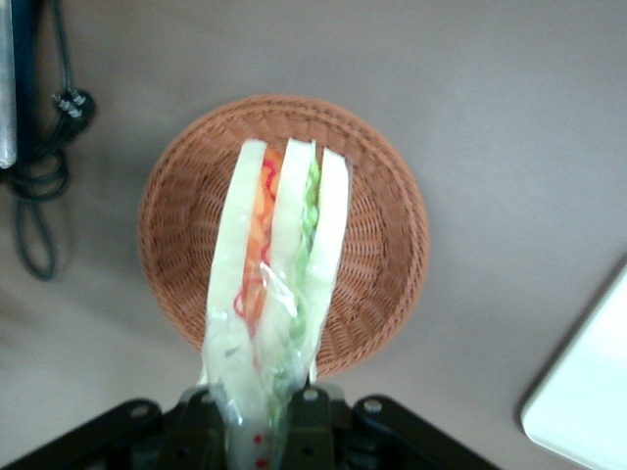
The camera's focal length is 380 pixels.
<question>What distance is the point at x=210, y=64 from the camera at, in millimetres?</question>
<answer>397 millimeters.</answer>
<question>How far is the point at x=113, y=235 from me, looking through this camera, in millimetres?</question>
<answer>448 millimeters.</answer>
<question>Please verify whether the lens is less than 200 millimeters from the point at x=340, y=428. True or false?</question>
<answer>True.</answer>
